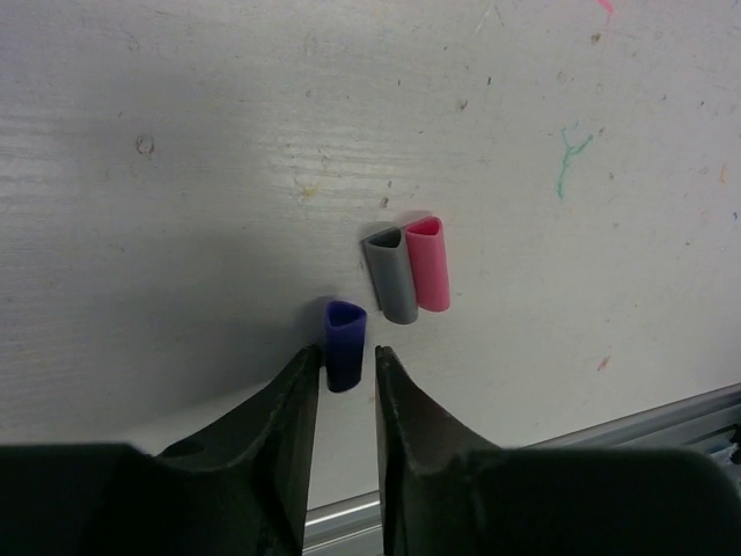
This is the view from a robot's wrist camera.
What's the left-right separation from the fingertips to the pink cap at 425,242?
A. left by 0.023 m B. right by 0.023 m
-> B. right by 0.023 m
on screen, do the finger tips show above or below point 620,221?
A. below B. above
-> A. below
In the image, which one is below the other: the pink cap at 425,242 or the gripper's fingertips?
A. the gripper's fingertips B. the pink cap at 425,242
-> A. the gripper's fingertips
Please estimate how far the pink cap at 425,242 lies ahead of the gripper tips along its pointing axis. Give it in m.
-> 0.019 m
